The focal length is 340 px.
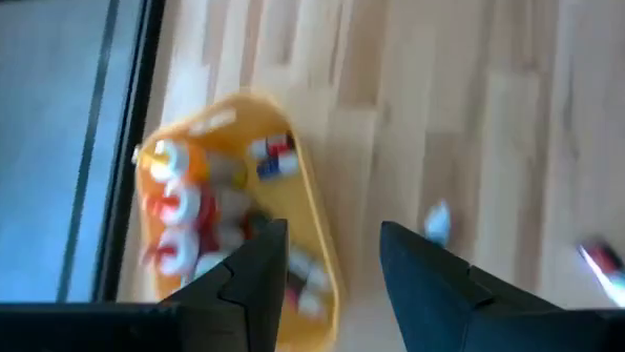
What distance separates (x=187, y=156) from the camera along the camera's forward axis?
26.9 centimetres

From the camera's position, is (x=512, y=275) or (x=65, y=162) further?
(x=65, y=162)

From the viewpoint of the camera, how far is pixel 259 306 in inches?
2.58

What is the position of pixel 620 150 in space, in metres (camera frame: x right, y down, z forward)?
(0.211, -0.017, 0.234)

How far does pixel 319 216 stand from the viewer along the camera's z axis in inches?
10.26

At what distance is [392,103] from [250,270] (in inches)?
10.06

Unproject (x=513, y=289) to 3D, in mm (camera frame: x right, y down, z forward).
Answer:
(39, 22, 66)

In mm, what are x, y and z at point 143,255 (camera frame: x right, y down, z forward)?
(-191, 90, 378)

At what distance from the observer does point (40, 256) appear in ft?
5.54

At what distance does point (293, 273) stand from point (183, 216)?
10.5 cm

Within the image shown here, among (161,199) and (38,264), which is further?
(38,264)

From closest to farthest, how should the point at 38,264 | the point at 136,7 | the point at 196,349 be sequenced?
the point at 196,349, the point at 136,7, the point at 38,264

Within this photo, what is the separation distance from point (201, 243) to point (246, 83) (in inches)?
7.21

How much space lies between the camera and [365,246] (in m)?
0.29

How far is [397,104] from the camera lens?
0.30 meters

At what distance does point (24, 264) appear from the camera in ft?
5.67

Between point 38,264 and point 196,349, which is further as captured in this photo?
point 38,264

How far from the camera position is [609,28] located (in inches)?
9.67

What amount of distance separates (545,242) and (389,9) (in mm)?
231

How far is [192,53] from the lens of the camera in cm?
39.5

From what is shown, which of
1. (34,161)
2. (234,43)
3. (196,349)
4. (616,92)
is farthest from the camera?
(34,161)

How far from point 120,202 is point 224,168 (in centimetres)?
17.2

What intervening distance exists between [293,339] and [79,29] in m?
2.26
